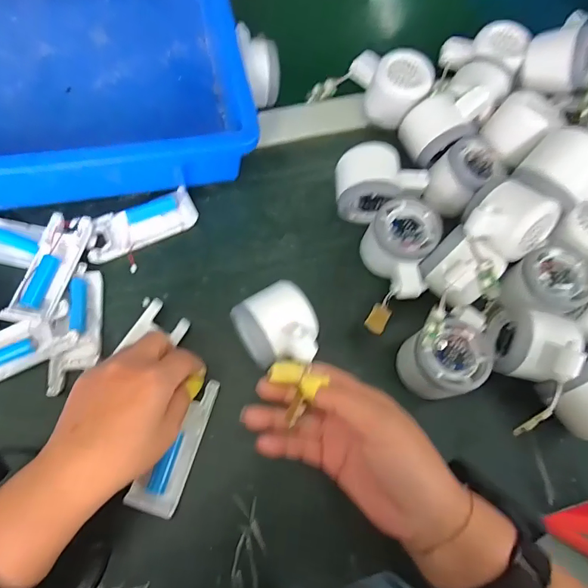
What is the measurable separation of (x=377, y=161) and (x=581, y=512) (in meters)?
1.213

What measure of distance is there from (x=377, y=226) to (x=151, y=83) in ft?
0.961

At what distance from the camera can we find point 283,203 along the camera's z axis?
16.25 inches

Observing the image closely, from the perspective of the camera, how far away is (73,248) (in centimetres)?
34.4

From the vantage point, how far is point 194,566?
0.957 feet

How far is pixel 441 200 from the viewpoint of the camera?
399 mm

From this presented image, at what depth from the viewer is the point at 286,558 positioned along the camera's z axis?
0.297 metres

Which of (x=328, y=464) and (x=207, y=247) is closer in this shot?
(x=328, y=464)

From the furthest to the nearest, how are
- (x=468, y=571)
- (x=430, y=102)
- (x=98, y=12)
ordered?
1. (x=98, y=12)
2. (x=430, y=102)
3. (x=468, y=571)

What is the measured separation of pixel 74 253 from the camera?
34.5 cm

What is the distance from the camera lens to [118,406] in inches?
9.51

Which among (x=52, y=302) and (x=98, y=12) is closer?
(x=52, y=302)

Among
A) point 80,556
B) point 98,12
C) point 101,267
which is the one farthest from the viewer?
point 98,12

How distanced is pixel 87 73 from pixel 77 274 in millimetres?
236

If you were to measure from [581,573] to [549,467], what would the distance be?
95.8cm

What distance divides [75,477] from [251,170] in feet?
1.044

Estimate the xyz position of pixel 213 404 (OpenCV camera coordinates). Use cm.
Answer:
(-7.0, 9.4, 33.1)

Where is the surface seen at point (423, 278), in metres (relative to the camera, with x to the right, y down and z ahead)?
(0.113, -0.013, 0.366)

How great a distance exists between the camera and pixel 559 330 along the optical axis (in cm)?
33.7

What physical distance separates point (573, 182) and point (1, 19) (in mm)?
609

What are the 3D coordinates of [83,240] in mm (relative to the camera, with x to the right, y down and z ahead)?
(-191, -48, 348)

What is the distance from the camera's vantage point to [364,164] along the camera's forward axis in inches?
15.35

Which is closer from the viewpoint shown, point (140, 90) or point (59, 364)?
point (59, 364)
